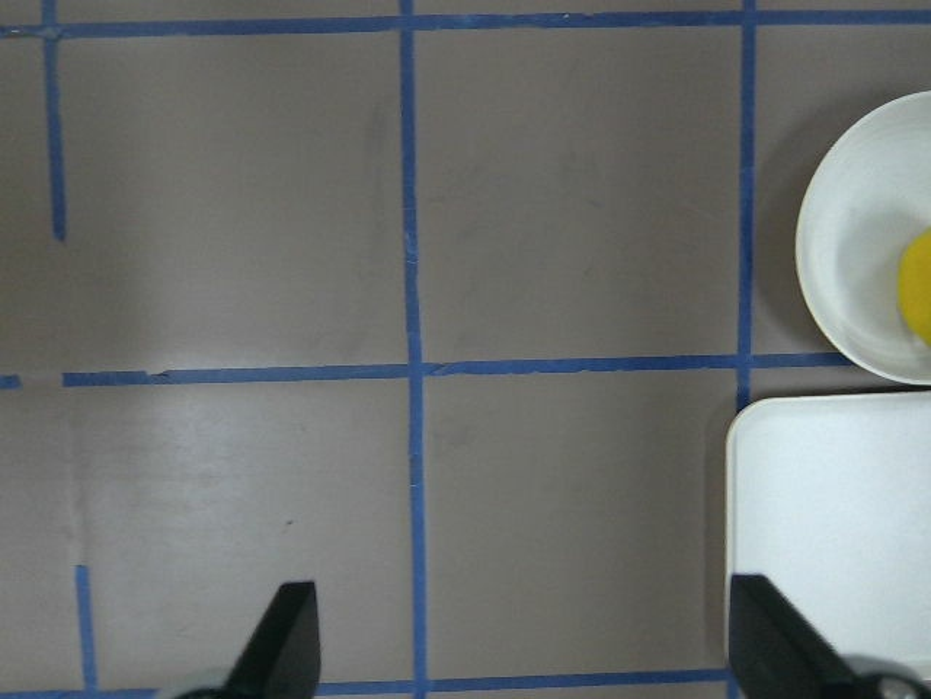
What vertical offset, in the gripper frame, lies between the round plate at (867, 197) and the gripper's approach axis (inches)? up by 5.1 inches
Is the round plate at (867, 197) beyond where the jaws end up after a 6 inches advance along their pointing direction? yes
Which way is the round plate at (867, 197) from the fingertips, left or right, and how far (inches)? right by 10.6 inches
